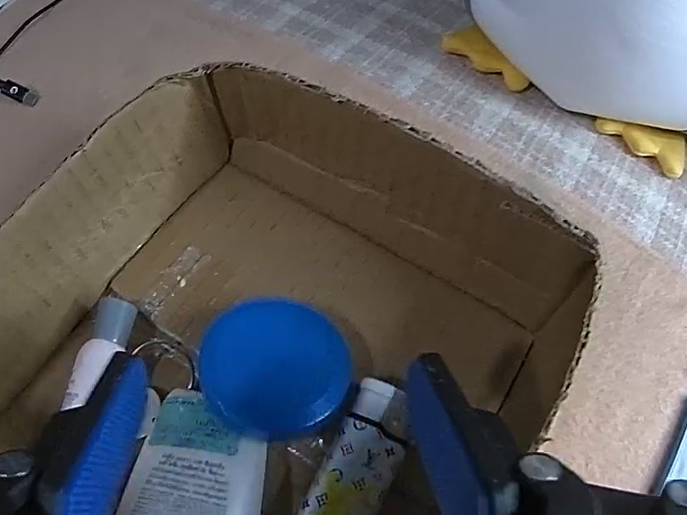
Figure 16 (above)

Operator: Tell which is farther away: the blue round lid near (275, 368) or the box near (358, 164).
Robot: The box is deeper.
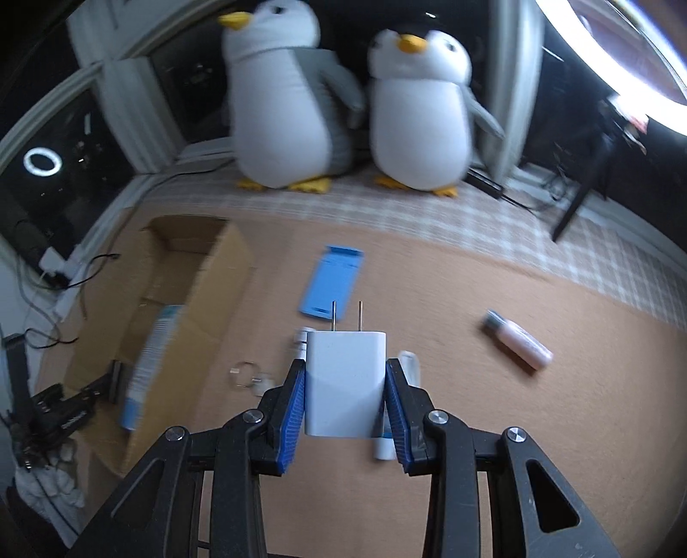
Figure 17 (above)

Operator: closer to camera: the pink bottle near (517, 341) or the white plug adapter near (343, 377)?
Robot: The nearer one is the white plug adapter.
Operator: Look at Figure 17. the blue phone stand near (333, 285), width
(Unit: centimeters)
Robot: roughly 4.1 cm
